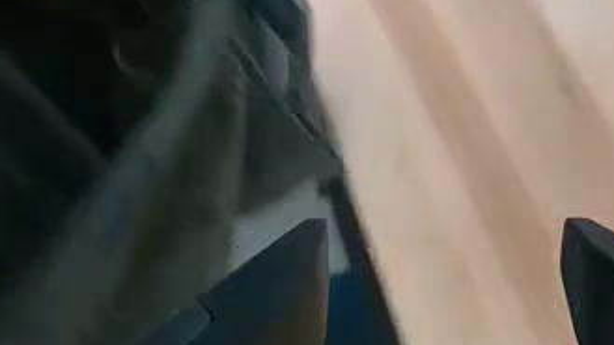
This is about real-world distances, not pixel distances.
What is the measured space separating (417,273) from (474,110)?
80 millimetres

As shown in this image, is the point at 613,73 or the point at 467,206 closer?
the point at 613,73

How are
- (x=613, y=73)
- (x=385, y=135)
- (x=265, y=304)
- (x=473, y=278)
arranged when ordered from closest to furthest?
(x=265, y=304) < (x=613, y=73) < (x=473, y=278) < (x=385, y=135)

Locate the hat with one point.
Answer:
(32, 96)

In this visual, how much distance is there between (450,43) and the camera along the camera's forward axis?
276 mm

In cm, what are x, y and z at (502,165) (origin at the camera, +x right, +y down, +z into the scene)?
(8.1, -0.3, 24.3)

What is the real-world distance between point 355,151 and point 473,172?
8.7cm

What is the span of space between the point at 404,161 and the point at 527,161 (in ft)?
0.24

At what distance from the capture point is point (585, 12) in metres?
0.21

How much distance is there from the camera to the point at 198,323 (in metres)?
0.07

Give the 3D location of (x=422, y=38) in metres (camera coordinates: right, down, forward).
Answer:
(0.057, -0.066, 0.293)

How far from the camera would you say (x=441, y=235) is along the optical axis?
0.884ft

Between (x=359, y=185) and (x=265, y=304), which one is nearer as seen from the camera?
(x=265, y=304)

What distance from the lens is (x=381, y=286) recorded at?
11.87 inches

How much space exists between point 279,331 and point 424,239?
211 millimetres

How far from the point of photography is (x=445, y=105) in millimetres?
275

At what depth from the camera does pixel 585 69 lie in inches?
8.39

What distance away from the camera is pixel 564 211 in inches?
8.51
